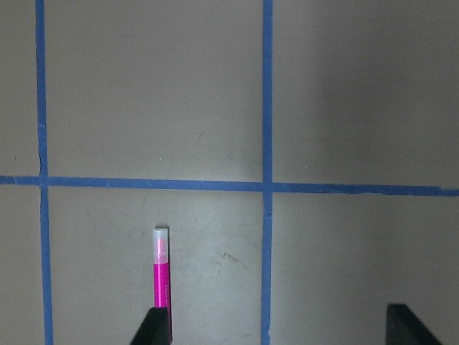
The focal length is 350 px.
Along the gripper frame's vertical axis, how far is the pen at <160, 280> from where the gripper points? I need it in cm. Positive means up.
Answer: -5.9
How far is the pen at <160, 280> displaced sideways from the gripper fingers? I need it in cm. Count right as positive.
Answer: -10.0
